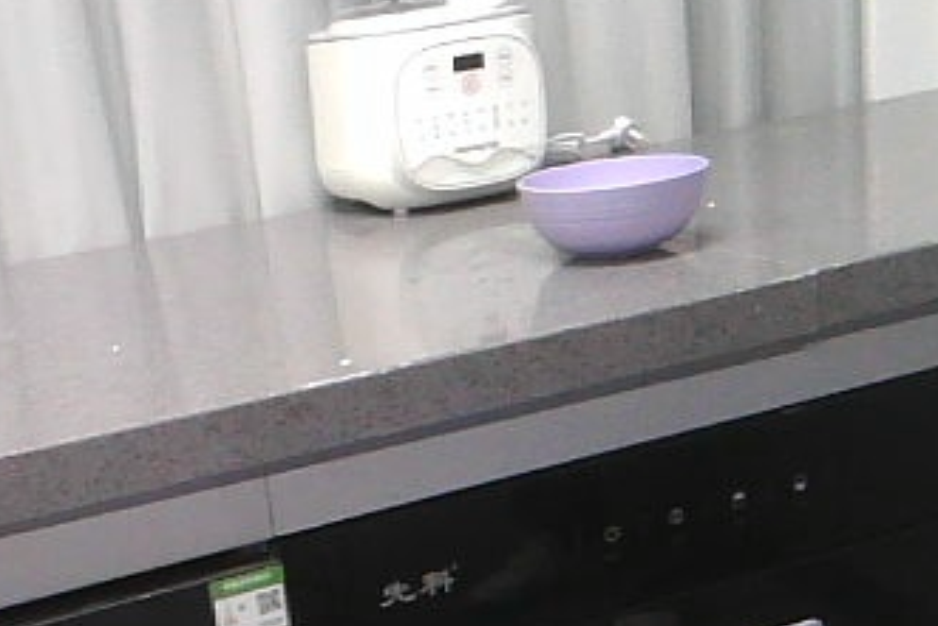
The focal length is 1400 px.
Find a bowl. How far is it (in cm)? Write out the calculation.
Pixel: (605, 208)
Endpoints: (529, 216), (700, 196)
Apparent size = sqrt((700 - 529)^2 + (216 - 196)^2) = 172 px
Real size: about 11.8 cm
Depth = focal length * real size / apparent size = 1400 * 11.8 / 172 = 96.0 cm
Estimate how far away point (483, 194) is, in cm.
131.5
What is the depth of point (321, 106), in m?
1.36
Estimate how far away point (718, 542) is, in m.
0.94
